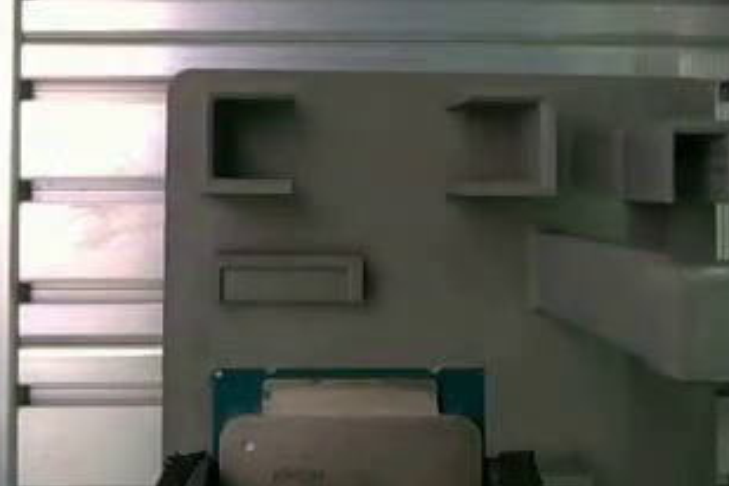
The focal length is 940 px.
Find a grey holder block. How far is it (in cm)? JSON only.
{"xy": [697, 322], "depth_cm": 22.7}
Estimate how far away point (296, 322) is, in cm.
36.0
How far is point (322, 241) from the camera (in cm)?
36.2
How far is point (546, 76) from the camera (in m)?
0.371
